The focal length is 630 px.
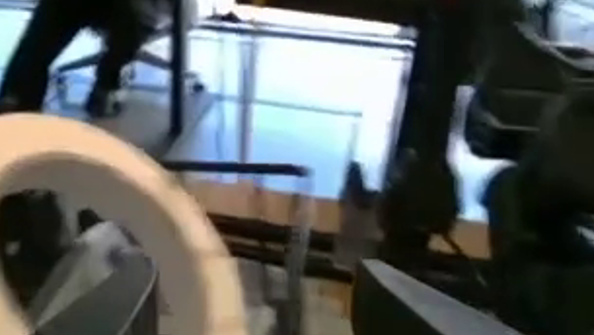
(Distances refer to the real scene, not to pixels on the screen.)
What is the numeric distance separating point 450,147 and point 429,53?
4.33 inches

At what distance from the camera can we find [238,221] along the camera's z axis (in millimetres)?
874

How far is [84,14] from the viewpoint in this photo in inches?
97.43

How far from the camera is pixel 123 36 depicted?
2505 mm

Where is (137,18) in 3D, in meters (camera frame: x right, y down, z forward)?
(-0.638, -0.595, 2.450)

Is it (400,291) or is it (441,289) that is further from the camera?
(441,289)

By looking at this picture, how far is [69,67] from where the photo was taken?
286.5 cm

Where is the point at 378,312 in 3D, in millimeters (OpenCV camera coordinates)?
(11, 21, 92)

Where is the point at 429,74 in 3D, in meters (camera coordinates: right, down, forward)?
(0.135, -0.098, 0.705)

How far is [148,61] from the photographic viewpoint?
8.864 feet

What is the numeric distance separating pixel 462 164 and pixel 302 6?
0.401m

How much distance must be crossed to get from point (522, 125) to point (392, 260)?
0.382 metres

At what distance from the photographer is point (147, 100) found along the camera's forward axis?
2.914 meters

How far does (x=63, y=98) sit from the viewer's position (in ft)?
9.393

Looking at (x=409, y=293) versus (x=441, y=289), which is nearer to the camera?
(x=409, y=293)

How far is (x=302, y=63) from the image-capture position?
11.896 feet

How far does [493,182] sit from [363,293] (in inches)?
15.61

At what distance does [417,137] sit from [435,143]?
1.9 centimetres

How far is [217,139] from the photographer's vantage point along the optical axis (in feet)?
8.667

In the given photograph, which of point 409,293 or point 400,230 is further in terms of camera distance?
point 400,230

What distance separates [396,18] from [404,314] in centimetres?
94.8
